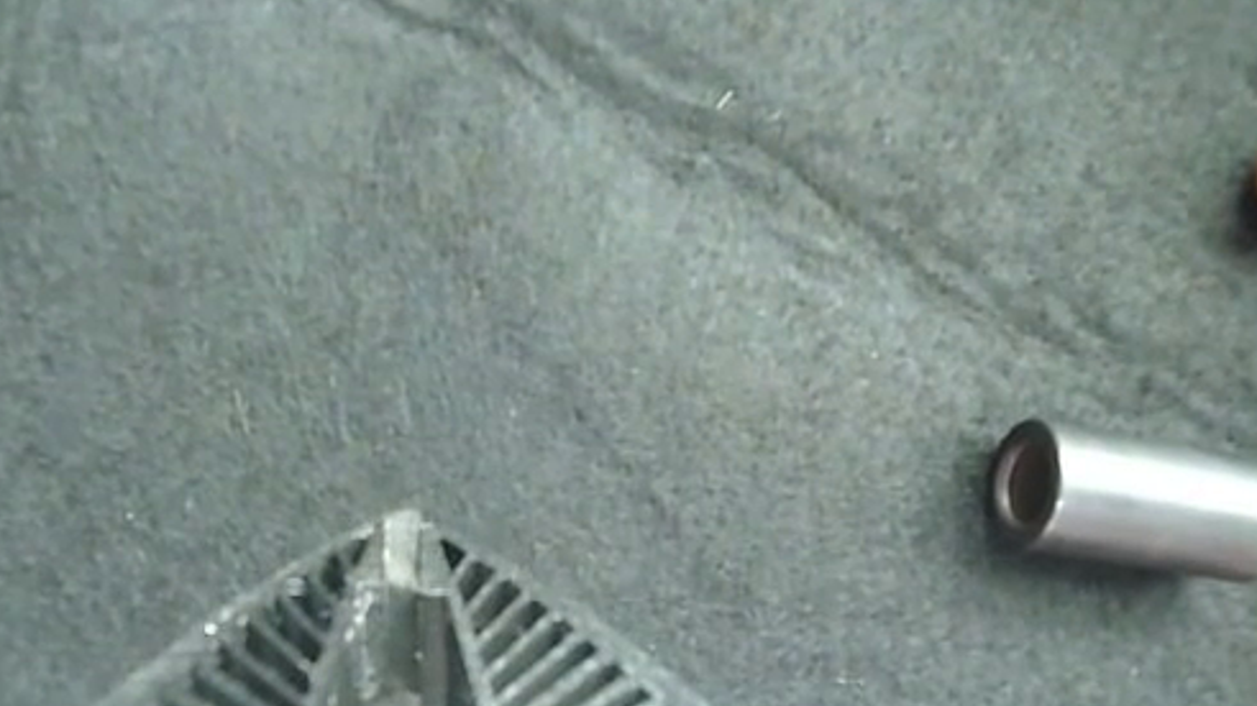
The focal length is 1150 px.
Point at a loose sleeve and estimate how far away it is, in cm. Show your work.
Location: (1143, 502)
Opposite edges: (1128, 567), (1152, 447)
Span in pixels = sqrt((1152 - 1128)^2 + (567 - 447)^2) = 122 px
Real span: about 1.6 cm
Distance = focal length * real span / span in pixels = 1150 * 1.6 / 122 = 15.1 cm
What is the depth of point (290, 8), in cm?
15.8
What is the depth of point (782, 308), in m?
0.161
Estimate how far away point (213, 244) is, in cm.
15.1
